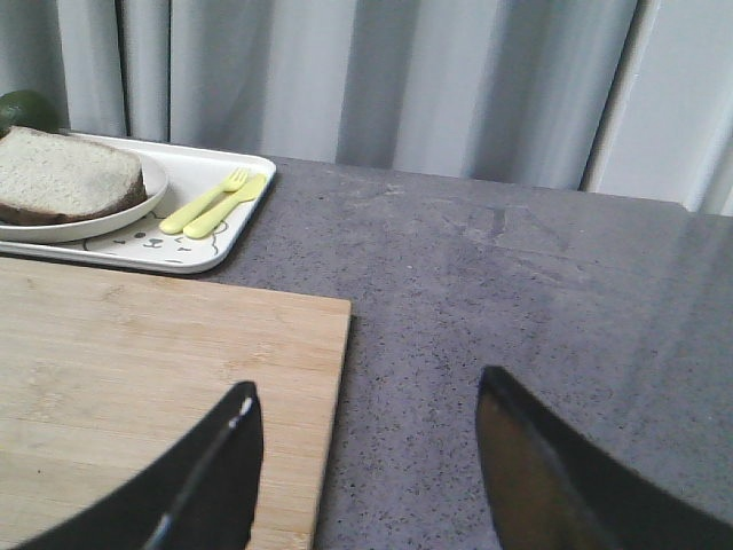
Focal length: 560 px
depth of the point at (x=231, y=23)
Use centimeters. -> Maybe 70.8 centimeters.
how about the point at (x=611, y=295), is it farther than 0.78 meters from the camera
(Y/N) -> N
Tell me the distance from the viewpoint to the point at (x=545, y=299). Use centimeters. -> The depth is 50.0 centimeters.
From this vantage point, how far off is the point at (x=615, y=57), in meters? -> It's about 0.675 meters away.
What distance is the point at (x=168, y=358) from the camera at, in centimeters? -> Approximately 36.1 centimeters.
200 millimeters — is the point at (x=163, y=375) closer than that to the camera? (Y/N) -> N
